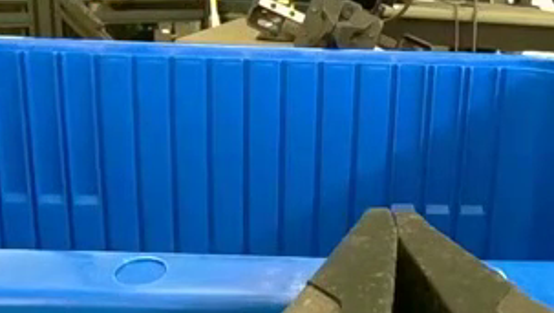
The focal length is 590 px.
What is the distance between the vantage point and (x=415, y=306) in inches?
3.27

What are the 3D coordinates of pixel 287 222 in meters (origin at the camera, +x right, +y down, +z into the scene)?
(0.008, 0.041, 0.377)

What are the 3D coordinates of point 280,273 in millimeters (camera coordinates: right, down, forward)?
(1, 22, 115)

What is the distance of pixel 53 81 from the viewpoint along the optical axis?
35.9cm

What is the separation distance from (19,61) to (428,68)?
0.241m

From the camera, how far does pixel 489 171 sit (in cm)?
36.4

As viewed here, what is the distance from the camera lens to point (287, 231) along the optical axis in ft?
1.242

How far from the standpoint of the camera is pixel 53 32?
760mm

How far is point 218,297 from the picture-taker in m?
0.109

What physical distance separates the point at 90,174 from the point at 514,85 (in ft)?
0.872

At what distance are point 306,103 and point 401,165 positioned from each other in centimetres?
7.2

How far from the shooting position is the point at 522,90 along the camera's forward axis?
0.348 meters

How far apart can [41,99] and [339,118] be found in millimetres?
177

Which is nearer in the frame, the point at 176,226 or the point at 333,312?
the point at 333,312

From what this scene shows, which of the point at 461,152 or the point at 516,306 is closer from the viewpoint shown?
the point at 516,306

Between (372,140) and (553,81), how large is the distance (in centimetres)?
11.5

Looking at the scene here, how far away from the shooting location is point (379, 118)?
14.08 inches

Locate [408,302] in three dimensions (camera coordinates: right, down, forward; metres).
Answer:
(0.020, 0.022, 0.086)

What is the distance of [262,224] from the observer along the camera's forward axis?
1.240ft

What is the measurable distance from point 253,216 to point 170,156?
0.206 ft

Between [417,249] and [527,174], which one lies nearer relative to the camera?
[417,249]
